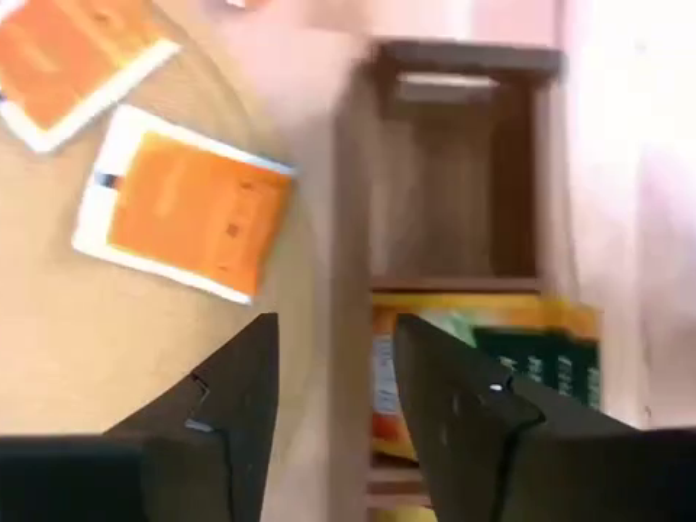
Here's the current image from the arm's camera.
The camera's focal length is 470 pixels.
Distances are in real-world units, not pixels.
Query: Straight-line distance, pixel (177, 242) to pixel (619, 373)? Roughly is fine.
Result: 217 mm
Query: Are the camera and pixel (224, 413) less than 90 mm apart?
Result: Yes
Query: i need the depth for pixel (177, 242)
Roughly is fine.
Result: 201 mm
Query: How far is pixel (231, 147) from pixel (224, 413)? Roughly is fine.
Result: 169 mm
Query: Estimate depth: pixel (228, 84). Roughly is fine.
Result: 212 mm
